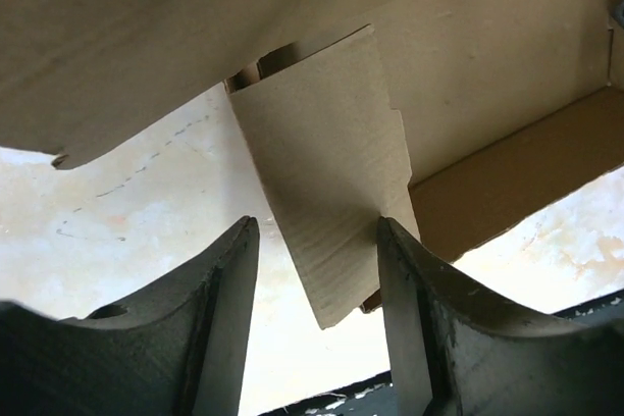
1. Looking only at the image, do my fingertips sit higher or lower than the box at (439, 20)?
lower
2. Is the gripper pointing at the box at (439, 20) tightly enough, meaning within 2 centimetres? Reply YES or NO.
NO
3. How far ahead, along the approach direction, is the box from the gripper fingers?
8.2 centimetres
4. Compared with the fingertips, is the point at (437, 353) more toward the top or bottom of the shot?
bottom
